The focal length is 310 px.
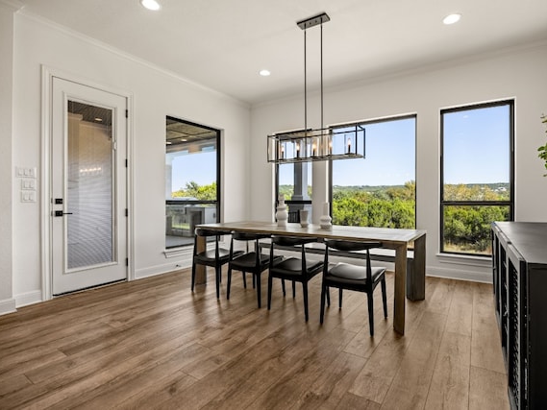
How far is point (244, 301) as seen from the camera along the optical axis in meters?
3.22

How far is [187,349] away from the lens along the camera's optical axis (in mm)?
2240

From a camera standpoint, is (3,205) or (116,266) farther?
(116,266)

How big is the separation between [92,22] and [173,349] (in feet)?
11.1

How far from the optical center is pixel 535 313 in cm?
105

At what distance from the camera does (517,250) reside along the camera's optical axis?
1337 mm

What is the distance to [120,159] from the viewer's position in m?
4.03

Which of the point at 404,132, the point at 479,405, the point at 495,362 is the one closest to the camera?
the point at 479,405

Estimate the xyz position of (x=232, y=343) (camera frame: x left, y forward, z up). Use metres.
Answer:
(0.31, 2.31, -1.04)

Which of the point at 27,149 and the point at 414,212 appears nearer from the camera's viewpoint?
the point at 27,149

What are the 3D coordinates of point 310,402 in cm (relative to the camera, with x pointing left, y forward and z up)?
(-20, 163, -106)

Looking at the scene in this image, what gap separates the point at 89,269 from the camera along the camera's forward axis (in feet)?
12.3

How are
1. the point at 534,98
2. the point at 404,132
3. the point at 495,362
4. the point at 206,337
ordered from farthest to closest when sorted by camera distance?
1. the point at 404,132
2. the point at 534,98
3. the point at 206,337
4. the point at 495,362

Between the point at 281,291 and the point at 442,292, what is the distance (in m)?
1.87

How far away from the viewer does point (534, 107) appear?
11.6ft

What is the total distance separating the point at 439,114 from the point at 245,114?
344 centimetres

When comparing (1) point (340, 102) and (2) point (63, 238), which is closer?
(2) point (63, 238)

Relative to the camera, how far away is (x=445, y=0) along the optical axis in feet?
9.15

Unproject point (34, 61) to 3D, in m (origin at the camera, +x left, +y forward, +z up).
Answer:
(2.47, 3.27, 1.48)

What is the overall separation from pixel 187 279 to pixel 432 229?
135 inches

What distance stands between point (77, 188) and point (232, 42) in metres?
2.49

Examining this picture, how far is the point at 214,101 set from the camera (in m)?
5.35

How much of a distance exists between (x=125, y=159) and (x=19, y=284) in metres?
1.76
